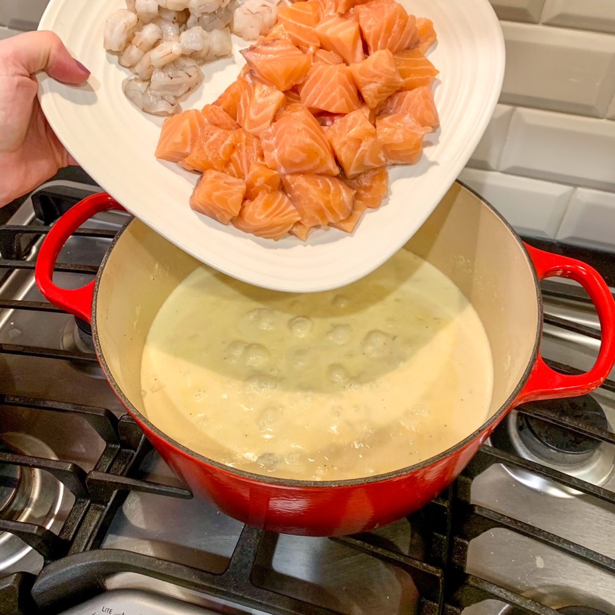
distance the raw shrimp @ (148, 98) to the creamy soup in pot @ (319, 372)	7.8 in
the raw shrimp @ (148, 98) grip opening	0.6 in
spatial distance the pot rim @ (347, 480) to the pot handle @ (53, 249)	8.7 in
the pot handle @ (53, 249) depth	19.3 in
